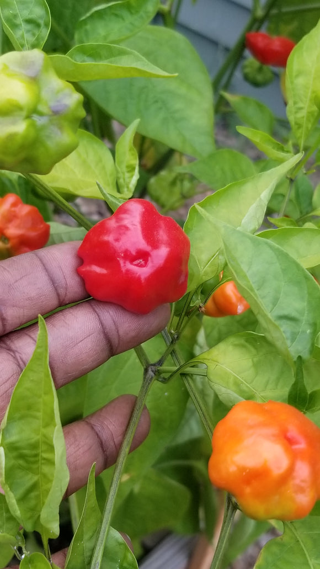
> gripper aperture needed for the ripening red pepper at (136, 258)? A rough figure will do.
Approximately 0.04 meters
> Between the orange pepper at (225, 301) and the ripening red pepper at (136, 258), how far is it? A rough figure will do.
Approximately 0.05 meters
